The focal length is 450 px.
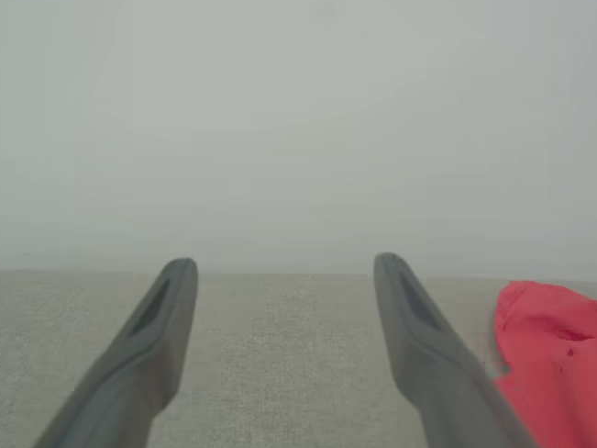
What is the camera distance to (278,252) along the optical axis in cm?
62.1

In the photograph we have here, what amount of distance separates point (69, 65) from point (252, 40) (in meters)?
0.21

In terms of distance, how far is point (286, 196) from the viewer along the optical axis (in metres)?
0.59

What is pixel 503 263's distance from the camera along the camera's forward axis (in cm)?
65.7

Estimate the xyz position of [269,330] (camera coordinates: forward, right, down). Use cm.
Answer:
(35.8, -2.4, 8.5)

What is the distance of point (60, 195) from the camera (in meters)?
0.57

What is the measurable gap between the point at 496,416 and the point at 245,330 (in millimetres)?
308

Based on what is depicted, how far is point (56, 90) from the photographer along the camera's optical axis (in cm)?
52.0

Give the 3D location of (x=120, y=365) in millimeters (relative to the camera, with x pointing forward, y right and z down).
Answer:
(74, -29, 23)

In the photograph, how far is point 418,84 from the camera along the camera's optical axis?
54.8 cm

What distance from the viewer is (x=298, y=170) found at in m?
0.58

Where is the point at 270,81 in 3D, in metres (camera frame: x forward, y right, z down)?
(0.533, -0.034, -0.168)

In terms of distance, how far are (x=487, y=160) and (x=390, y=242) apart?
0.553ft

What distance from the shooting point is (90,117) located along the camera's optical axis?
0.53 m

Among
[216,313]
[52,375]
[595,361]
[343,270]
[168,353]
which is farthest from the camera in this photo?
[343,270]

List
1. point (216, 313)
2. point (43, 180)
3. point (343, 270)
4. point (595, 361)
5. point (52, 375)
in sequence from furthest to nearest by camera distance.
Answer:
point (343, 270)
point (43, 180)
point (216, 313)
point (52, 375)
point (595, 361)

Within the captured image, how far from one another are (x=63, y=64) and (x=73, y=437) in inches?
21.51

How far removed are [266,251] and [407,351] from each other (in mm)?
542

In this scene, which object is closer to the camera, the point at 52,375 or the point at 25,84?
the point at 52,375

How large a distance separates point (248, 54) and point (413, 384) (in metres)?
0.50

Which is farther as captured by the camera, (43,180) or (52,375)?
(43,180)

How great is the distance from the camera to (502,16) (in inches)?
20.68

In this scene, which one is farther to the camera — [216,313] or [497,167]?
[497,167]
